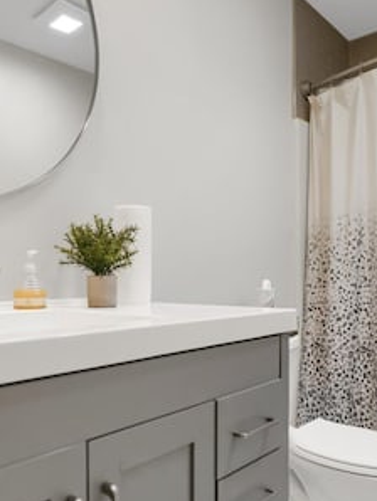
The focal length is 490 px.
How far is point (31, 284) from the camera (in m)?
1.175
